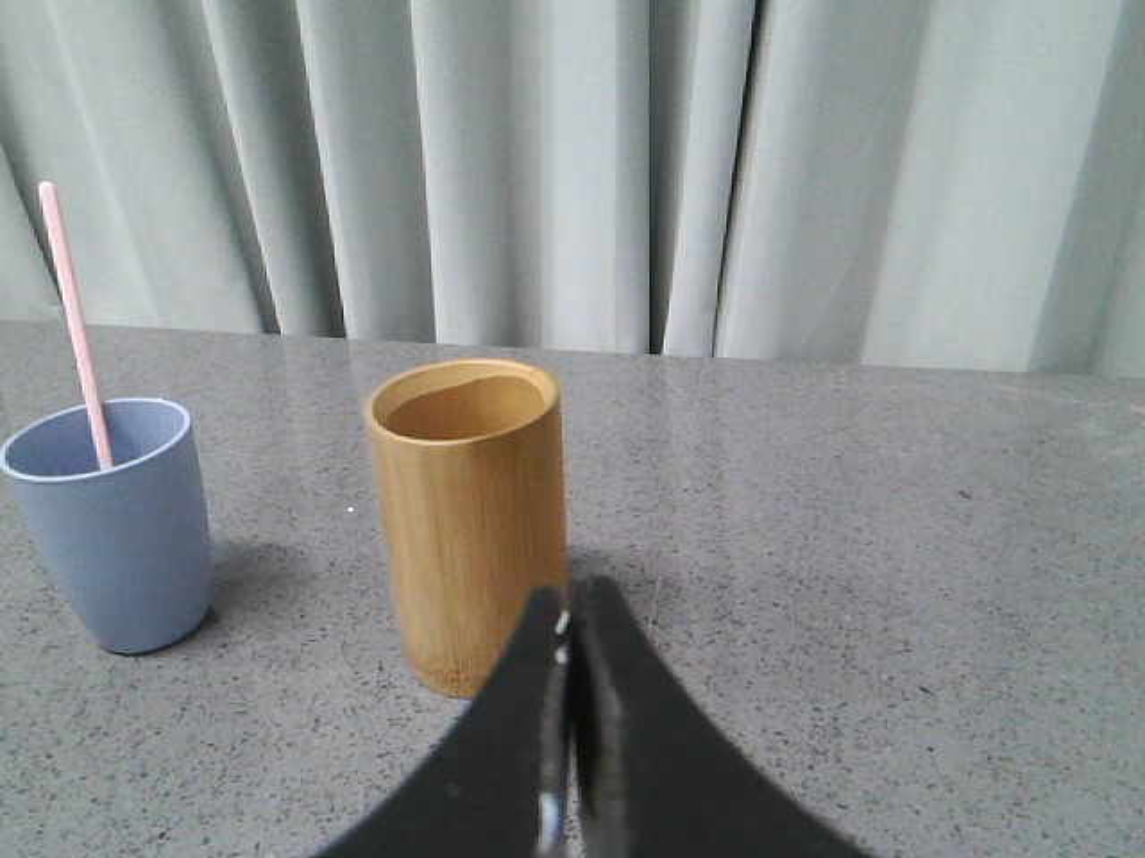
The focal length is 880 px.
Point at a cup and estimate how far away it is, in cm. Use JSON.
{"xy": [455, 474], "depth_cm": 33.2}
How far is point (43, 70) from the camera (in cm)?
74.4
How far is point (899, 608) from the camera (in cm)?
43.2
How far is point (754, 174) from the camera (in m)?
0.653
